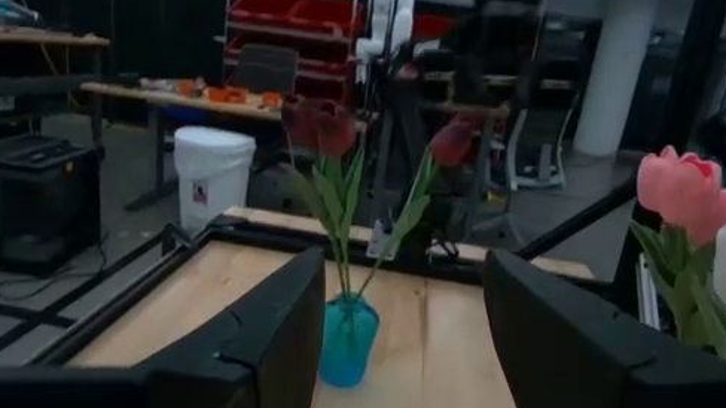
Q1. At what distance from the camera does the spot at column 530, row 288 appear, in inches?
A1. 3.3in.

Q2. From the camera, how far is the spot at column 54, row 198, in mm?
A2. 2204mm.

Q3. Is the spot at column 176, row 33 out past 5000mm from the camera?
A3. No.

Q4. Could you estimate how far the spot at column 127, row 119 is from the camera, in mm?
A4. 4901mm.

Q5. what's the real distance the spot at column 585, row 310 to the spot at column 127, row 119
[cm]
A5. 548.0cm.

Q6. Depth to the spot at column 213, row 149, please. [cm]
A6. 257.7cm.

